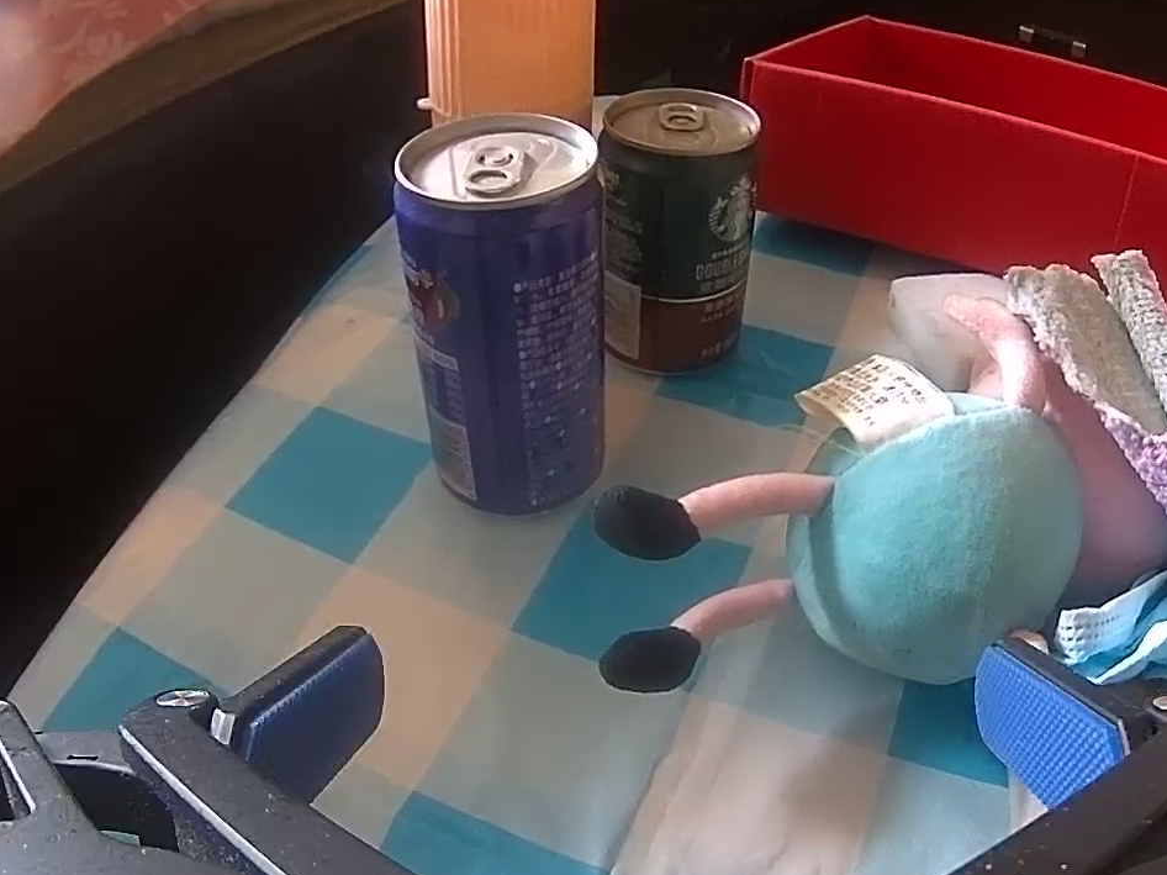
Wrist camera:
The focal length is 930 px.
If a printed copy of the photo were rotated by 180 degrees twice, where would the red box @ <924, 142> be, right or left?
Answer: right
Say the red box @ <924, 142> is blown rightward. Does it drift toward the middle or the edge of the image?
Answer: the edge
